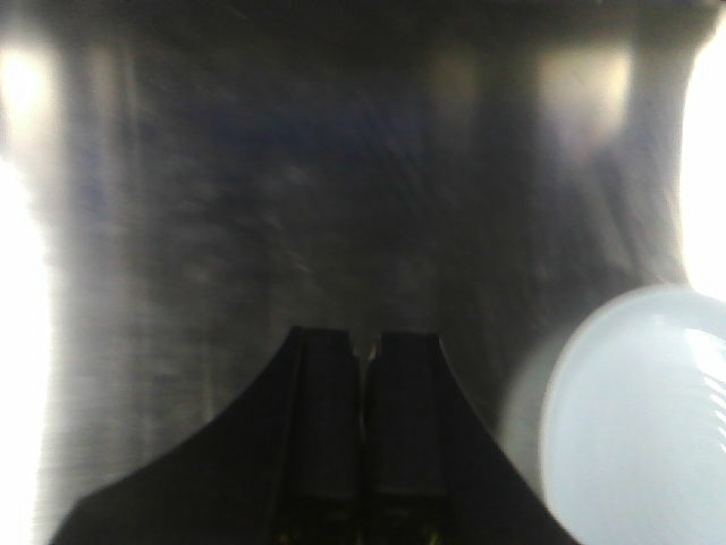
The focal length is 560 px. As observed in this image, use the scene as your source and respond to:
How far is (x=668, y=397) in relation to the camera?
28.3cm

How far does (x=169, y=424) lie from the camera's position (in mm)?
240

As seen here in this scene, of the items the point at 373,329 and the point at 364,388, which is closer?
the point at 364,388

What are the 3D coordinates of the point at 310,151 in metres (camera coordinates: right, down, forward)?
(-0.021, -0.051, 0.302)

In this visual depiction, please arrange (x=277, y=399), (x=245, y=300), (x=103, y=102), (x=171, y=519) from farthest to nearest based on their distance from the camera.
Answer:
(x=103, y=102)
(x=245, y=300)
(x=277, y=399)
(x=171, y=519)

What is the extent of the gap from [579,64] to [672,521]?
25.7 cm

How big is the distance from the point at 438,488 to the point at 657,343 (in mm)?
264

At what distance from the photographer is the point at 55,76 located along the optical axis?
0.29 m

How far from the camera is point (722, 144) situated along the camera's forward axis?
351 millimetres

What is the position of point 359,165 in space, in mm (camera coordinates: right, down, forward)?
(6, -43, 302)

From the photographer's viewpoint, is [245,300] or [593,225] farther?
[593,225]

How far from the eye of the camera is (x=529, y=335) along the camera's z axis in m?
0.28

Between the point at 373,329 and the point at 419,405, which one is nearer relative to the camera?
the point at 419,405

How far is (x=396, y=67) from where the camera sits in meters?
0.32

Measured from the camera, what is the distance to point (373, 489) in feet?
0.25

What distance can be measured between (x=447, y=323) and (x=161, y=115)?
183mm

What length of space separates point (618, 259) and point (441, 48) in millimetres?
156

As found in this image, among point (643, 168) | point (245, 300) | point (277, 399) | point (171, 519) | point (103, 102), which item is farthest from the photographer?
point (643, 168)

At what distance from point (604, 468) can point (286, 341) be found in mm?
221

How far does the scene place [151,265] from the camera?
267mm

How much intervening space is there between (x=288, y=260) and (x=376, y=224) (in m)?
0.05

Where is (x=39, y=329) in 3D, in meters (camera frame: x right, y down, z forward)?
(-0.134, 0.037, 0.246)

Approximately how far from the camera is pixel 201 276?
0.27 meters
